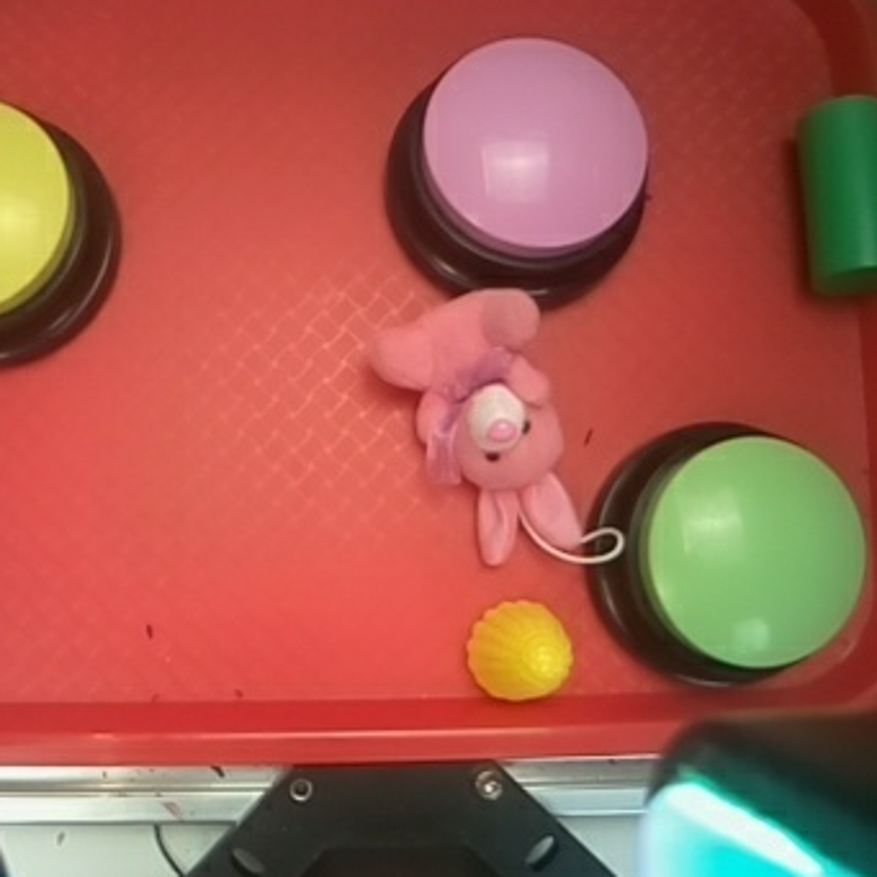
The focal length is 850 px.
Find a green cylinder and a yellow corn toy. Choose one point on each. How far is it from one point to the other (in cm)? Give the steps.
Green cylinder: at (852, 191), depth ≈ 29.8 cm
Yellow corn toy: at (515, 651), depth ≈ 29.5 cm
Difference in the image plane ≈ 21.0 cm
Depth difference = 29.8 - 29.5 = 0.3 cm
Distance = √(difference in the image plane² + depth difference²) = √(21.0² + 0.3²) = 21.0 cm
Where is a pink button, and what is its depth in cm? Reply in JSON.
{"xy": [525, 158], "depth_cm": 28.8}
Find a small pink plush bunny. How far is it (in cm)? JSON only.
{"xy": [487, 420], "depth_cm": 28.3}
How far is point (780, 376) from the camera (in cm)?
32.0
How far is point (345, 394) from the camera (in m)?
0.319
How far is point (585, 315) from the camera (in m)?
0.319
